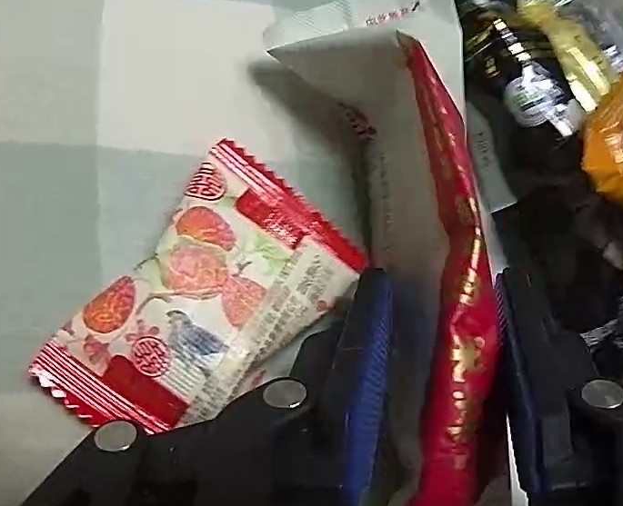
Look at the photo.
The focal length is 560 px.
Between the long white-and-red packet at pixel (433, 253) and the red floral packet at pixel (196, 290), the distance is 5.1 cm.
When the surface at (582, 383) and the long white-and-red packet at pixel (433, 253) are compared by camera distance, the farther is the long white-and-red packet at pixel (433, 253).
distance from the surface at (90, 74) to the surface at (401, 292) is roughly 10.0 cm
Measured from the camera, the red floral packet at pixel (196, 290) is 12.0 cm away.
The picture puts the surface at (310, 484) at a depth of 7.4 cm.
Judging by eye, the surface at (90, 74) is 14.0 cm from the camera.
